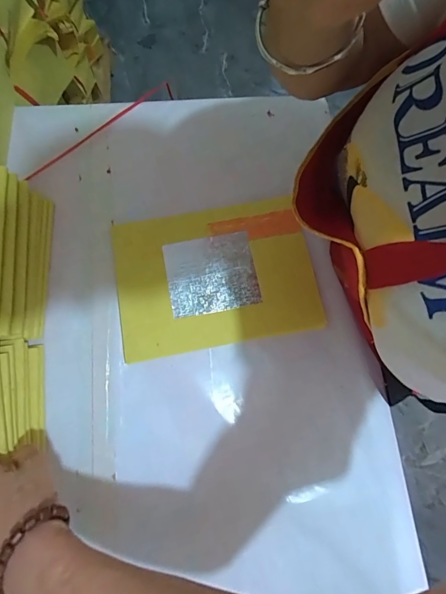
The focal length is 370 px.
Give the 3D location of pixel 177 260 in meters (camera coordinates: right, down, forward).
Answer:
(-0.056, -0.047, 0.439)

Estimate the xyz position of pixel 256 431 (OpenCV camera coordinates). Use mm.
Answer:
(34, 140, 439)

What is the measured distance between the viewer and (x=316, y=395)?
451 millimetres

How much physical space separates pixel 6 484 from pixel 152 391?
166 mm

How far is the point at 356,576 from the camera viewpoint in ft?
1.360

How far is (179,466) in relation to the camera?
1.397 feet

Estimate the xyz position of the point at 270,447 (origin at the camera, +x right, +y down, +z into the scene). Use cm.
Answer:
(4.9, 15.4, 43.6)

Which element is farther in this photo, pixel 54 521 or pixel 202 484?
pixel 202 484

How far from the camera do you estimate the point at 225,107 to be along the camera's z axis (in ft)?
1.560

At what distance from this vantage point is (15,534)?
271mm

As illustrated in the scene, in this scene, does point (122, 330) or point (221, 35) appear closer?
point (122, 330)

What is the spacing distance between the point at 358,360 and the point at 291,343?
0.257 feet

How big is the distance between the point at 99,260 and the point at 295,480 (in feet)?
1.054

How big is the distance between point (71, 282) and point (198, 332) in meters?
0.163

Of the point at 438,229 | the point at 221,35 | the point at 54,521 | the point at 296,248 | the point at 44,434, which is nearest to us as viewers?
the point at 438,229

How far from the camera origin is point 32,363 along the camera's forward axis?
39.5 cm

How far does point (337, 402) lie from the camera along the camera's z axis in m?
0.450

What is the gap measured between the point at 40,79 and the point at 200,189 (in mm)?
616

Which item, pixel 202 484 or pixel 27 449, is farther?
pixel 202 484

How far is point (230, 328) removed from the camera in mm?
437

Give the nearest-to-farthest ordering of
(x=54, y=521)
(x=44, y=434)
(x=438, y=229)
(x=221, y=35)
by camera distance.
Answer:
(x=438, y=229), (x=54, y=521), (x=44, y=434), (x=221, y=35)

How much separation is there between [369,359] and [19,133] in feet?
1.650

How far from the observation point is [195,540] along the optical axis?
412mm
